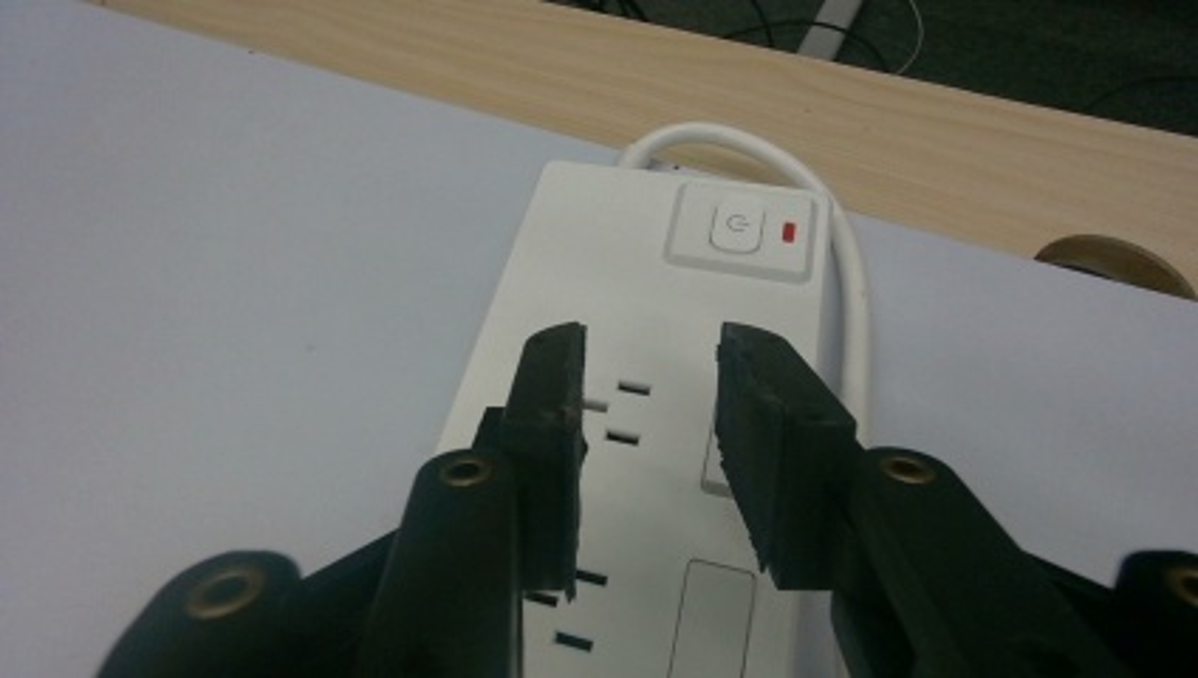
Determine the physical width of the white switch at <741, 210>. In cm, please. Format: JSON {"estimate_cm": 1.3}
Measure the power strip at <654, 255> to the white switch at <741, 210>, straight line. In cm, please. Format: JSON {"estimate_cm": 2.7}
